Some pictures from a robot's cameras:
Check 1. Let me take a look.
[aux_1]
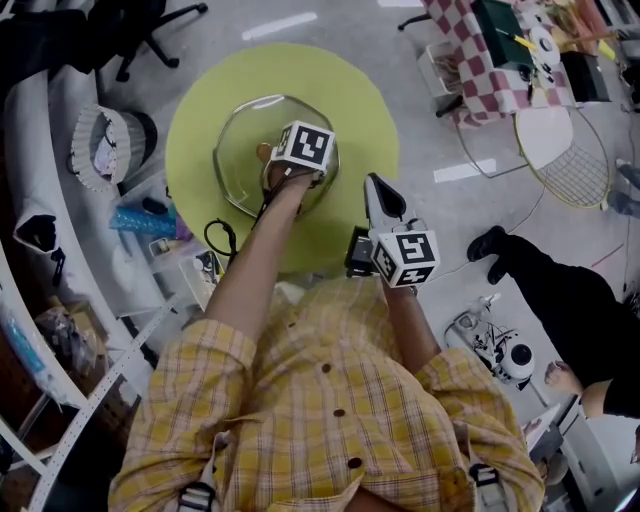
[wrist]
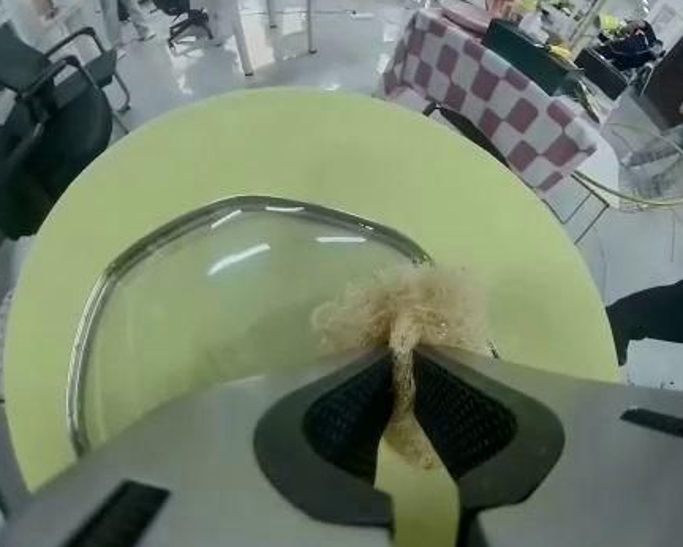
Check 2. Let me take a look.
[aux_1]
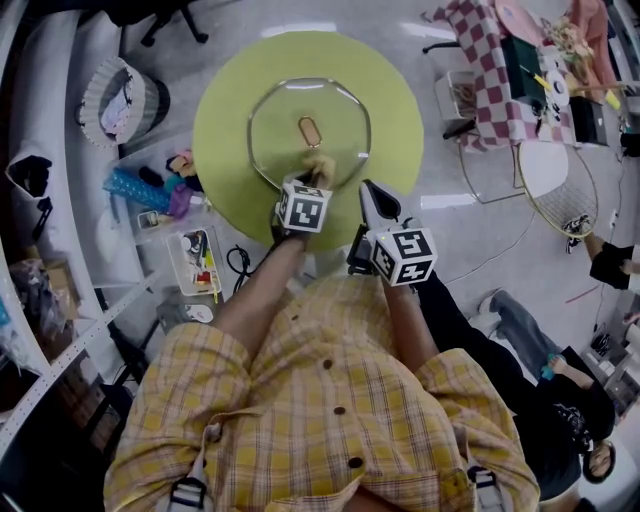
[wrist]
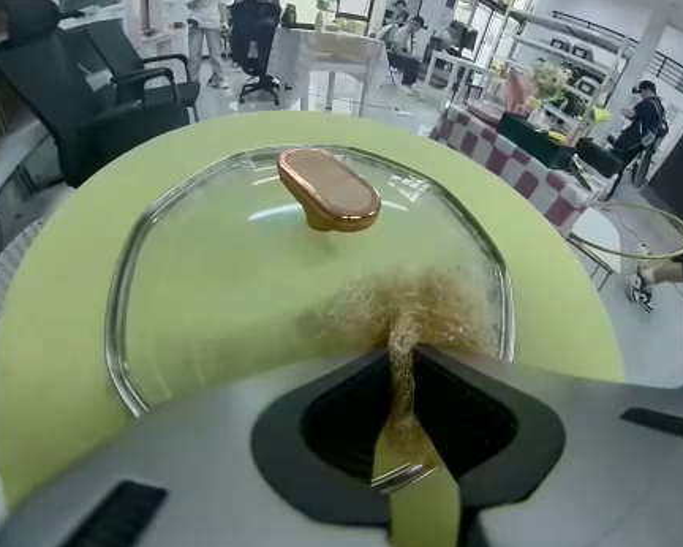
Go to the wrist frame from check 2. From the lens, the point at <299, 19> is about 121.5 in away.
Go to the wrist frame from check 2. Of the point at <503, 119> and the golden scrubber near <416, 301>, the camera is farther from the point at <503, 119>.
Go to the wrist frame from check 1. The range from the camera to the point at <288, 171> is 6.9 in.
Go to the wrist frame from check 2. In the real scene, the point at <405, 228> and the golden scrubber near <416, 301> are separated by 4.5 in, point to point.
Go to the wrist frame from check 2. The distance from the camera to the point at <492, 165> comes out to 25.6 in.
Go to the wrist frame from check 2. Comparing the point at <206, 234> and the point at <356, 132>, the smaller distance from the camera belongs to the point at <206, 234>.
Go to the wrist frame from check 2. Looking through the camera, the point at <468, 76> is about 104.2 in away.
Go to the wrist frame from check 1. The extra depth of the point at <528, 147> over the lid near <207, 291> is 11.1 in.
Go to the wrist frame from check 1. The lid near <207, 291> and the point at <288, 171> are 4.1 in apart.
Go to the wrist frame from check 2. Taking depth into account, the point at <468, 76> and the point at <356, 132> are 165.7 in apart.
